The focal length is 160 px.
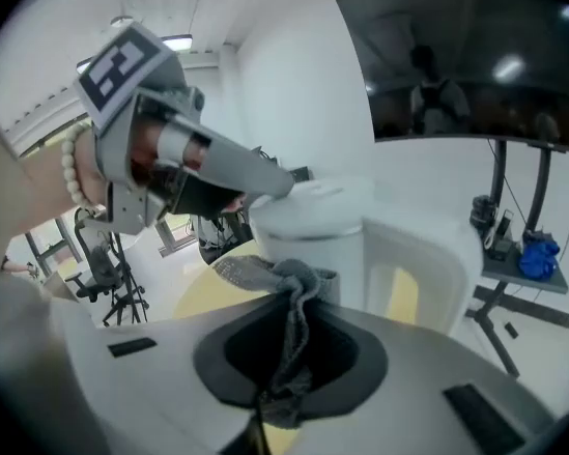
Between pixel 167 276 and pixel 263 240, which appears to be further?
pixel 167 276

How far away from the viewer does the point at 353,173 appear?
104.5 centimetres

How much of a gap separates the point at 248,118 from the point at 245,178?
227.8 cm

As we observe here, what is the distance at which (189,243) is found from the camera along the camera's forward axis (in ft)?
7.77

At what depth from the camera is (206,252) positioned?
1.02m

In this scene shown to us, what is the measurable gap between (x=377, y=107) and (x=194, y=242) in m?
2.79

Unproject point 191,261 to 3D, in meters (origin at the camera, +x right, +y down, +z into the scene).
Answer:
(-1.241, 0.466, 1.916)

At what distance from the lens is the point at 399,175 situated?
0.79m

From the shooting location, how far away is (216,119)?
188.4 centimetres

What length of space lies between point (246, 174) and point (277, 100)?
1720 millimetres

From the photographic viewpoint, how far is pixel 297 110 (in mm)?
1163

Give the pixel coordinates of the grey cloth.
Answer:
[272, 271]

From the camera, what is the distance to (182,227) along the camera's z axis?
2294 mm

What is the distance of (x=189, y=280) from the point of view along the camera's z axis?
62.08 inches

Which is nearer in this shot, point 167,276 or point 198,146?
point 198,146

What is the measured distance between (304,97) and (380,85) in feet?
3.11

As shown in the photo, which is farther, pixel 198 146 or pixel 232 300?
pixel 232 300

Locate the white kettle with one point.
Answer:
(313, 229)

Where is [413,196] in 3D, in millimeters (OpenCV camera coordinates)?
(785, -180, 768)
